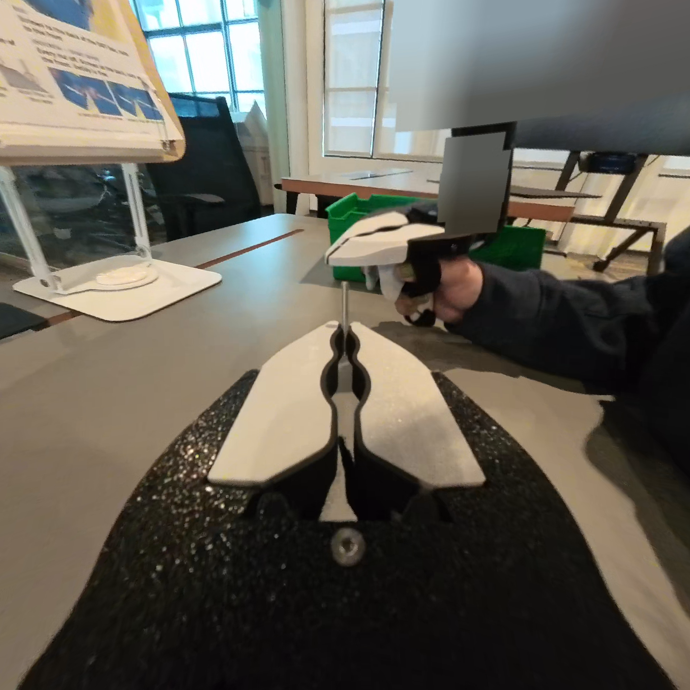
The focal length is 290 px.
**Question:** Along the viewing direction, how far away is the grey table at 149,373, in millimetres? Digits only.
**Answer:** 256

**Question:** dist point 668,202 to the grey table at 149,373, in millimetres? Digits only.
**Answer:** 4535

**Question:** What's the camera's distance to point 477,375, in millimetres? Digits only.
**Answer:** 277

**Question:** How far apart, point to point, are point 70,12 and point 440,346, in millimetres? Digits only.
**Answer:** 546

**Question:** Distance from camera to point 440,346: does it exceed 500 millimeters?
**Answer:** no

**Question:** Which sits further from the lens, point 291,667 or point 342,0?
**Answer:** point 342,0

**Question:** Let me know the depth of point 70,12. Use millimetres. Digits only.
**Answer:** 318

